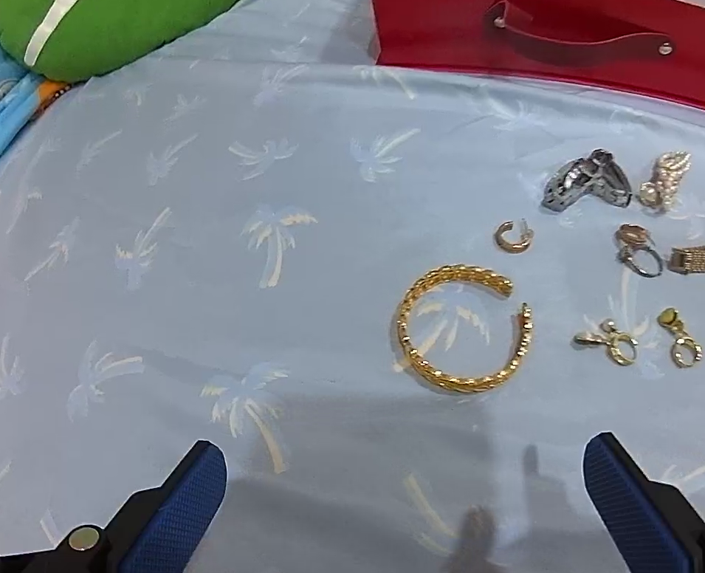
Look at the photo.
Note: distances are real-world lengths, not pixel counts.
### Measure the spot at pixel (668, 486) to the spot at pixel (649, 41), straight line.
The actual distance between the spot at pixel (668, 486) and the spot at pixel (649, 41) is close to 31.8 centimetres.

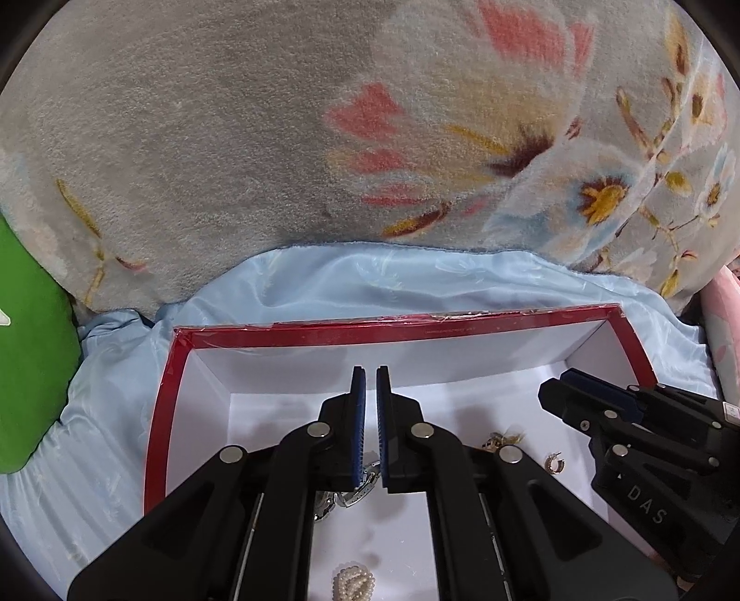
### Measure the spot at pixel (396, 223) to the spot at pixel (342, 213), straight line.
The actual distance between the spot at pixel (396, 223) and the spot at pixel (342, 213) is close to 4.3 centimetres.

